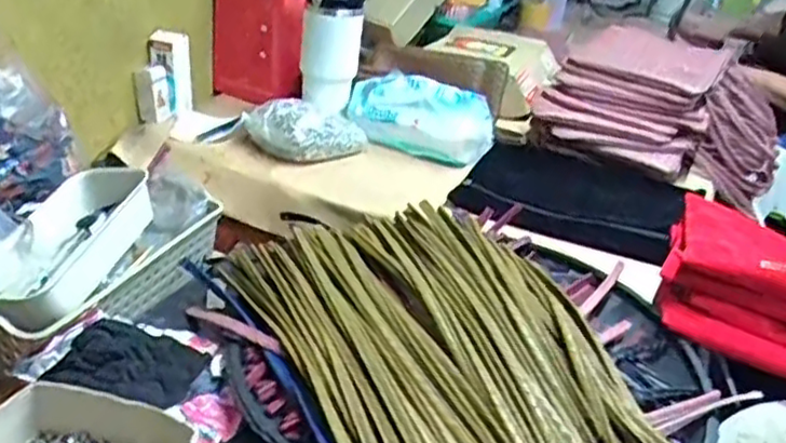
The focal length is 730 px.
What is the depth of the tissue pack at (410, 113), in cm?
110.4
